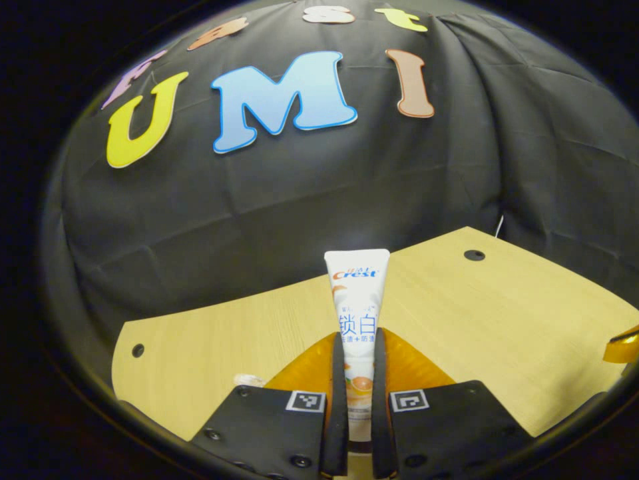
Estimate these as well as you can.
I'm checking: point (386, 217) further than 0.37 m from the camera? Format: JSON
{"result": true}
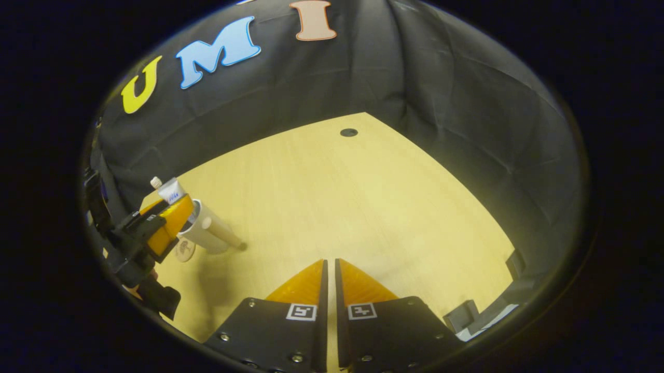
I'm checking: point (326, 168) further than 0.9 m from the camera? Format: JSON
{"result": false}
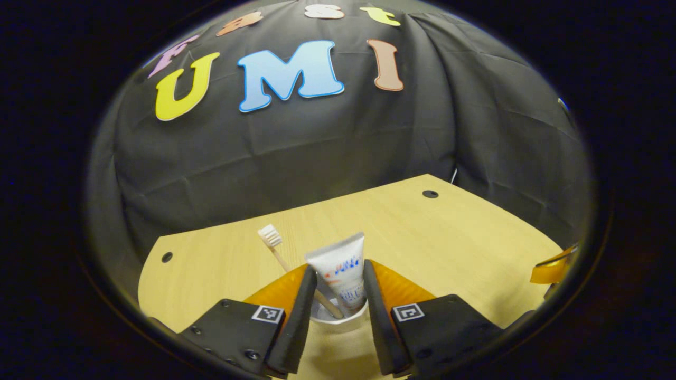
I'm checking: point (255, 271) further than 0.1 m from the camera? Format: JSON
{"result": true}
